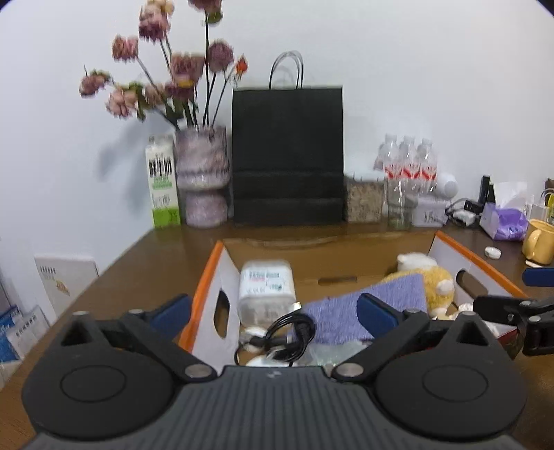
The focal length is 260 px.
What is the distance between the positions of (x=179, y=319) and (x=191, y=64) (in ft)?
1.559

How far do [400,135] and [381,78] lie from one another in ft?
0.562

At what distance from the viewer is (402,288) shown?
230 millimetres

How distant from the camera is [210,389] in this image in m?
0.051

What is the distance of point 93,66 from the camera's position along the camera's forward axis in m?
0.552

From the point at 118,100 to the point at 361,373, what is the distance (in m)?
0.568

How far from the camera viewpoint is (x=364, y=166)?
672 millimetres

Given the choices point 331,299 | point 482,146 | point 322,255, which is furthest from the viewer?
point 482,146

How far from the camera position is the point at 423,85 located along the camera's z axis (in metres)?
0.581

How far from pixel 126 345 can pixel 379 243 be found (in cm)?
33.5

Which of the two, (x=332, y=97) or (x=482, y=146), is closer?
(x=332, y=97)

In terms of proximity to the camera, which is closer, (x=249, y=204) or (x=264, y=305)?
(x=264, y=305)

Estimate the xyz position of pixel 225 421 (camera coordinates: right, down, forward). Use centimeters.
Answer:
(-1.0, 3.8, 4.1)

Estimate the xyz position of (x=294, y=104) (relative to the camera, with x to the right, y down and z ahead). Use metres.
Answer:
(0.041, -0.282, 0.524)

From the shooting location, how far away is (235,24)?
536 mm

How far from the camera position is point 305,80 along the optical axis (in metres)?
0.596

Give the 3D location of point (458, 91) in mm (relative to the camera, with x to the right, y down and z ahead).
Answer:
(578, -446, 574)

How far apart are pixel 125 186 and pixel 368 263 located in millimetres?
713

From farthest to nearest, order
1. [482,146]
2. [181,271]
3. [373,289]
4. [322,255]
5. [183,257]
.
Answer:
[482,146] → [183,257] → [181,271] → [322,255] → [373,289]

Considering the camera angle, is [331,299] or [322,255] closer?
[331,299]

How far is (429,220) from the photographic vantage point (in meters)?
0.577

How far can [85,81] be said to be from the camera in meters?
0.391

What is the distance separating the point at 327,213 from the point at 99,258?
0.794m
